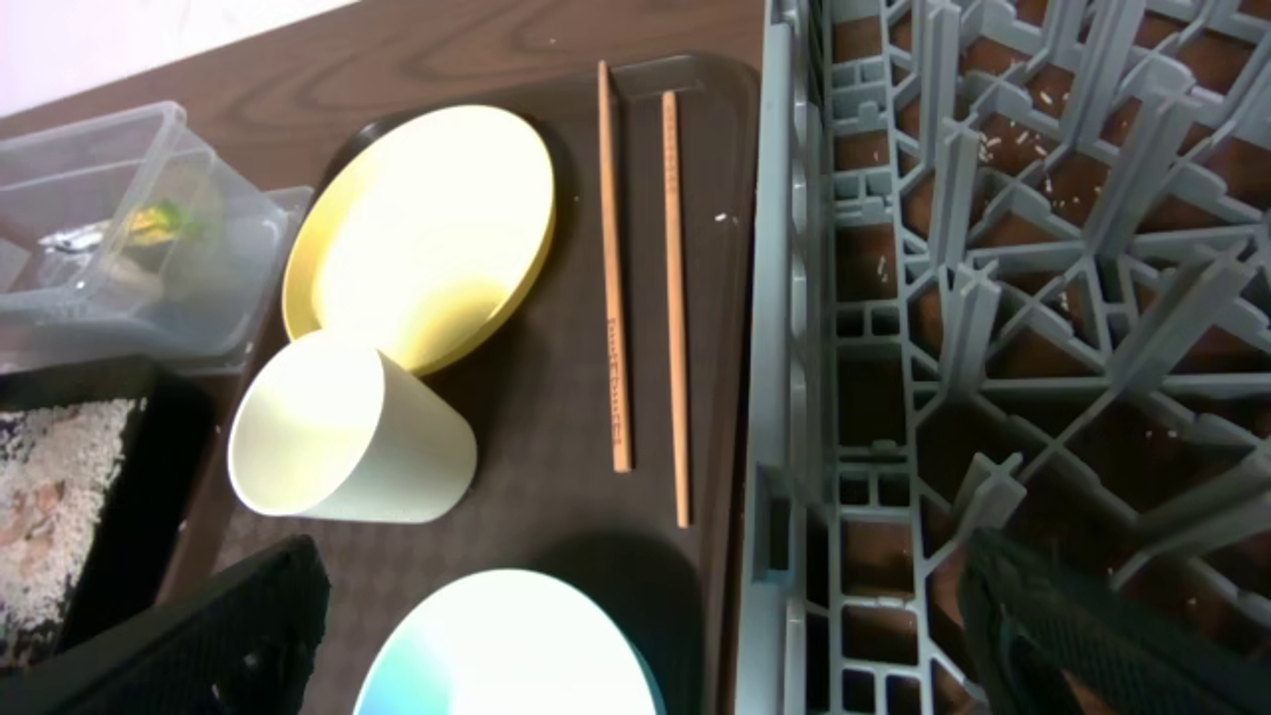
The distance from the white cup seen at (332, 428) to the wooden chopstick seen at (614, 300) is 139 mm.
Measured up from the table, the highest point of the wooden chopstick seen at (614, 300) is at 19 mm.
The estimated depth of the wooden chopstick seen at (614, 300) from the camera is 314 mm.
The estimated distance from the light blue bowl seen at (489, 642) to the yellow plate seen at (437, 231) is 242 mm.
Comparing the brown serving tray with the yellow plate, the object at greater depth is the yellow plate.
